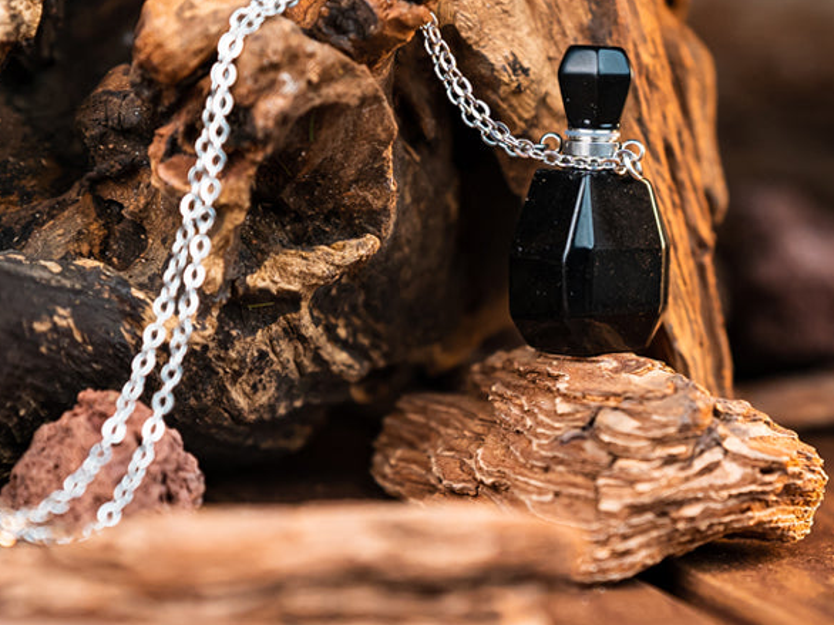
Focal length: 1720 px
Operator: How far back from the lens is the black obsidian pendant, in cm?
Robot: 20.5 cm.
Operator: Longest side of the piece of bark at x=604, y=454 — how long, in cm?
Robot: 5.0 cm.
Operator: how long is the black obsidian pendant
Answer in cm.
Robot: 3.7 cm.
